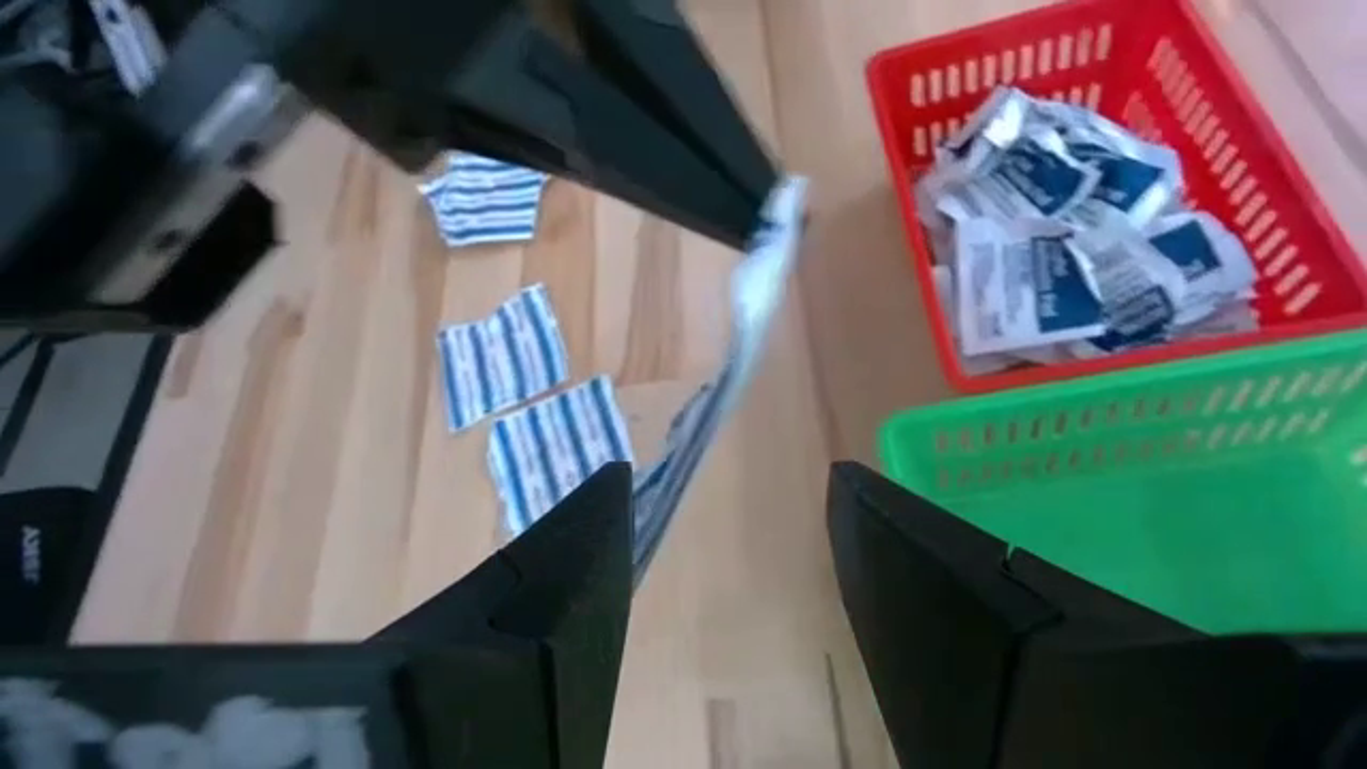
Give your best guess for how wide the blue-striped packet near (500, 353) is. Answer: Around 63 mm
